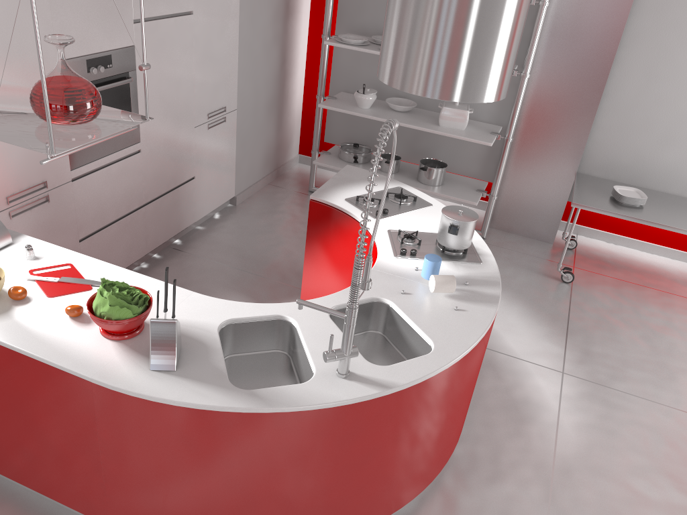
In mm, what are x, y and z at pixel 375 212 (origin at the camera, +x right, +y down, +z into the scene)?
(180, -252, 3363)

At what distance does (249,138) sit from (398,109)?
4.28 feet

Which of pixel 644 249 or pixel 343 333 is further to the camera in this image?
pixel 644 249

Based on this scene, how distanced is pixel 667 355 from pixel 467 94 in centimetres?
254

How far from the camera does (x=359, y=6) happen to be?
5090mm

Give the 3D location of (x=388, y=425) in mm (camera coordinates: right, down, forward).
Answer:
(166, 627, 2219)

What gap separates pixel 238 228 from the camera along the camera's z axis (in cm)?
489

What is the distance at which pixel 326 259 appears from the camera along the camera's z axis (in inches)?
142

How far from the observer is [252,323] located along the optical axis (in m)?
2.41

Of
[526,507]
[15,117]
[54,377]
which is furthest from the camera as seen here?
[526,507]

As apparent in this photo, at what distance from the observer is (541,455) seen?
10.2 ft

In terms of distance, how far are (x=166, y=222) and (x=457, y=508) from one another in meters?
2.78

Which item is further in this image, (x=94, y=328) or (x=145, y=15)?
(x=145, y=15)

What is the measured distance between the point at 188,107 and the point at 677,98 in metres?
3.64

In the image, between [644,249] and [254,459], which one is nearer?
[254,459]

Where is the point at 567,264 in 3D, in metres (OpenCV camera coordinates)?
(1.88, 0.06, 4.99)

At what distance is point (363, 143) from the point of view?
5.50 meters

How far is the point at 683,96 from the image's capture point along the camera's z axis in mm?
4498

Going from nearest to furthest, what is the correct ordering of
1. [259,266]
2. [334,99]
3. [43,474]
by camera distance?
[43,474], [259,266], [334,99]

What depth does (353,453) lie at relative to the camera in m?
2.21

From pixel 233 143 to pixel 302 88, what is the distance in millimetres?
1326

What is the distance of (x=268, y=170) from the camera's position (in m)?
5.68

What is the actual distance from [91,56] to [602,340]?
365 centimetres
